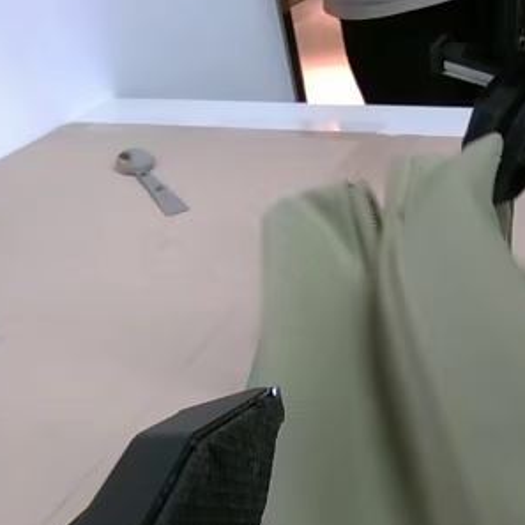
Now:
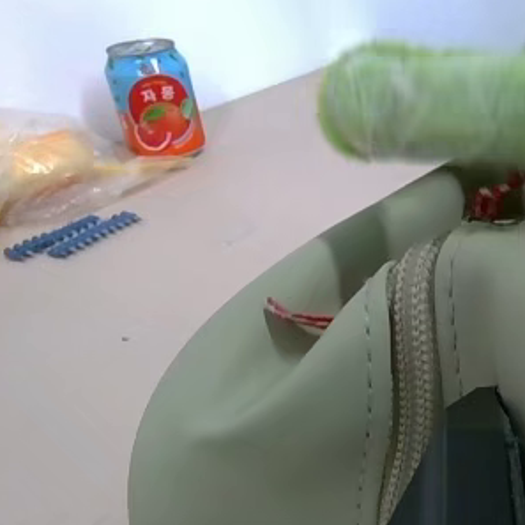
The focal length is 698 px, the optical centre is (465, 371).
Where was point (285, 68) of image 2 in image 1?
[16, 133]
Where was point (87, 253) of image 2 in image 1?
out of view
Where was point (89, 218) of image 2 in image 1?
out of view
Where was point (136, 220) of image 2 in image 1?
out of view
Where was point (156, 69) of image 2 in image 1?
out of view
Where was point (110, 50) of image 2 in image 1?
out of view
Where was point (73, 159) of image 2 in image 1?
out of view
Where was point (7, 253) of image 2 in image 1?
out of view
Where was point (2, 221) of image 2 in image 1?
out of view
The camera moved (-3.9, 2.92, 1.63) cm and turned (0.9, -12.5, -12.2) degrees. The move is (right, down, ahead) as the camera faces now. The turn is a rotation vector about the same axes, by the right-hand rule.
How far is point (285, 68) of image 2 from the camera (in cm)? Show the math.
In image 1: (16, 133)
Lens distortion: too large to triangulate
Depth by eye ≈ 76.6 cm
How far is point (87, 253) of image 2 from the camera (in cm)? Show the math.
In image 1: out of view, so can't triangulate
Depth by eye ≈ 45.0 cm
